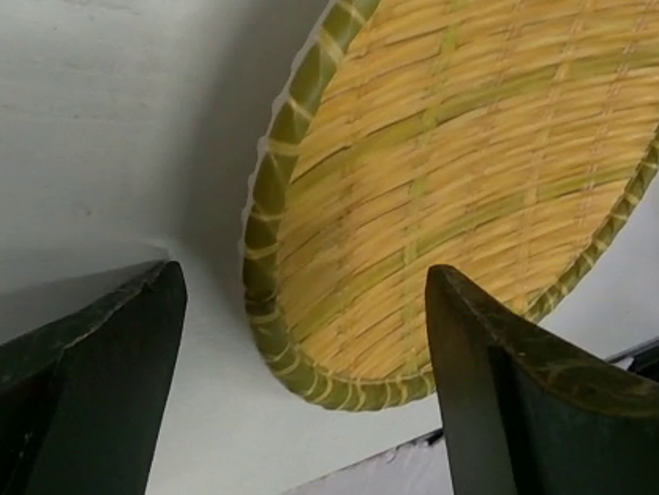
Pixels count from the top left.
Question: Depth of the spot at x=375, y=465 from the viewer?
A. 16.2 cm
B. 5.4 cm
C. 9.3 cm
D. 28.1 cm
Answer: D

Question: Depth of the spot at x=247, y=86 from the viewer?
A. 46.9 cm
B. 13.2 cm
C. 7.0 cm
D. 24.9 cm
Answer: B

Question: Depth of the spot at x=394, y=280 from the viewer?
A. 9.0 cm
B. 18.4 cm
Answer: B

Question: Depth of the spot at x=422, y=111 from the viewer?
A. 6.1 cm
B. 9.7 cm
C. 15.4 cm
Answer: C

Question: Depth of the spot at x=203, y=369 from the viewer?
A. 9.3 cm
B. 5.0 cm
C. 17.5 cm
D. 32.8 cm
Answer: C

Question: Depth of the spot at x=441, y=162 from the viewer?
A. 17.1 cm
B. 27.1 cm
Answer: A

